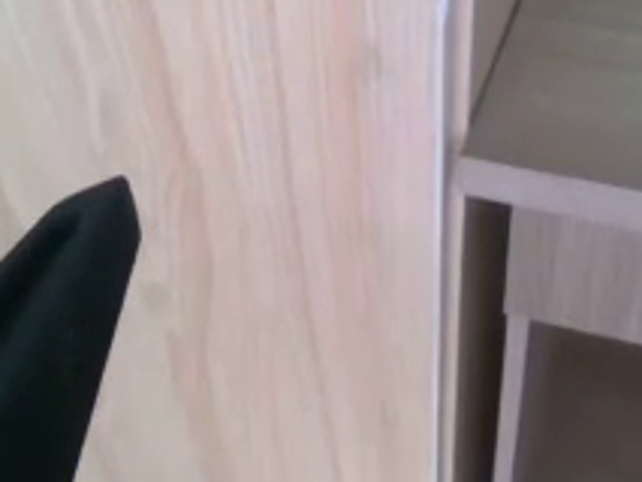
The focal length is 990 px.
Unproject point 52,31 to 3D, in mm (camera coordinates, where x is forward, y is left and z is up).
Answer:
(519, 135, 106)

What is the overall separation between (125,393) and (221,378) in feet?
0.334

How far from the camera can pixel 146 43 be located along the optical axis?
1.645 ft

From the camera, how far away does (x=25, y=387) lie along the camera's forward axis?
10.1cm

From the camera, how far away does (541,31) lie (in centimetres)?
54.8

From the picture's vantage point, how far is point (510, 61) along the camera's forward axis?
533 mm

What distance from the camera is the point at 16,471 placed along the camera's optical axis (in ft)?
0.324

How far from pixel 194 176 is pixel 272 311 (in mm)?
118

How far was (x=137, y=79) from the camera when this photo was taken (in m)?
0.523

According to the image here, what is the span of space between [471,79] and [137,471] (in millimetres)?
546

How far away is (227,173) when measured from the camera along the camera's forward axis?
55.2cm

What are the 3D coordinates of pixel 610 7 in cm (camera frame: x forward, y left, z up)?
(55.7, -17.1, 13.6)

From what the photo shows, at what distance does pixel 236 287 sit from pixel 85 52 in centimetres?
18.2

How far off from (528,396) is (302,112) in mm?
319

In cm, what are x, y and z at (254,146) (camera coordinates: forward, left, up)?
(53.1, 3.3, 4.9)

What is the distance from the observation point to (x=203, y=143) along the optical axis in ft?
1.779

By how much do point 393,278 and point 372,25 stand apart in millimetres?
176

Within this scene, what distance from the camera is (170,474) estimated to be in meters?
0.868
